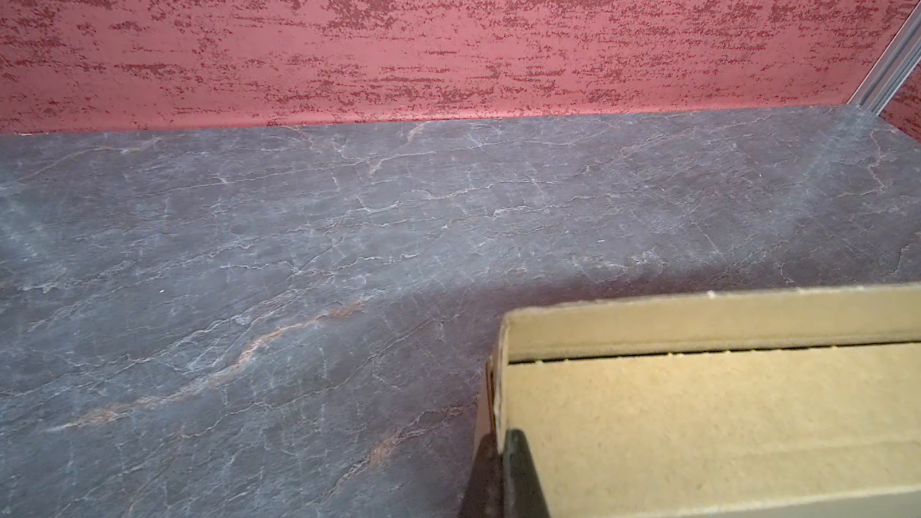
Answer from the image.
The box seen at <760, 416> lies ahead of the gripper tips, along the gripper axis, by 3.6cm.
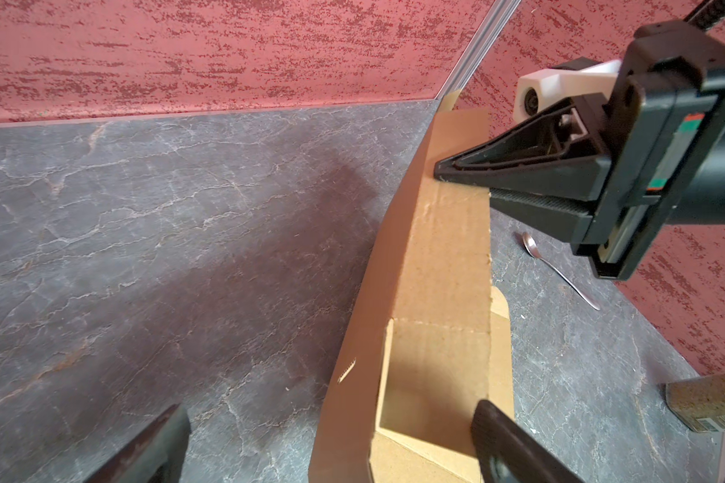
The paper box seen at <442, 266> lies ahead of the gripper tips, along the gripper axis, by 5.7cm.
